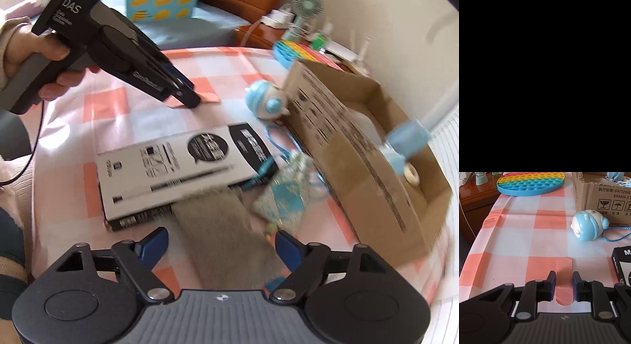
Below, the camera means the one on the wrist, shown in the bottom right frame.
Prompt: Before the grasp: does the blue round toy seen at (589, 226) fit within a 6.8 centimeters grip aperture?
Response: Yes

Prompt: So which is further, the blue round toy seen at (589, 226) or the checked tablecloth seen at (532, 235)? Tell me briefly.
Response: the checked tablecloth

